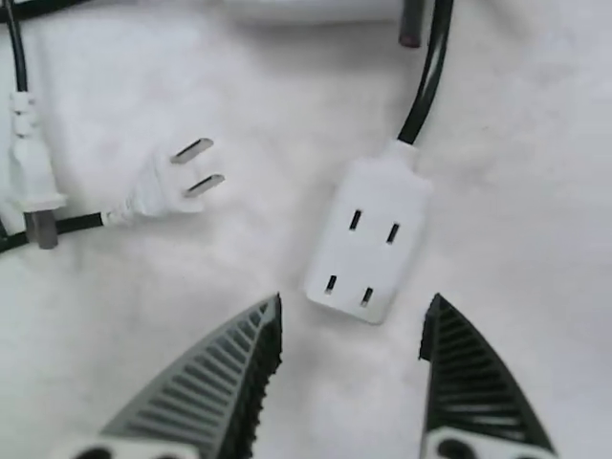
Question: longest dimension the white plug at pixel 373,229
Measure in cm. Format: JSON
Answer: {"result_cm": 5.7}

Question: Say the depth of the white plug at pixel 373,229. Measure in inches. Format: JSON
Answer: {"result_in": 5.3}

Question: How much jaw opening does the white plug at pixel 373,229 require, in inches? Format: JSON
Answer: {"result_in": 1.1}

